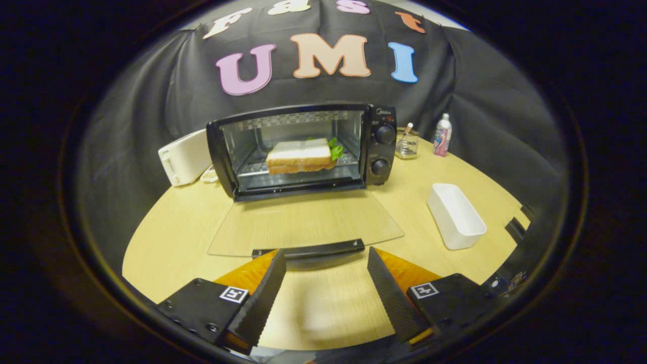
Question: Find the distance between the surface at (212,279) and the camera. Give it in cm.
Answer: Looks like 17 centimetres.

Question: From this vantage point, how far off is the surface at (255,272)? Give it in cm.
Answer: Depth: 10 centimetres.

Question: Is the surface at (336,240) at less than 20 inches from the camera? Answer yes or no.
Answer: Yes.

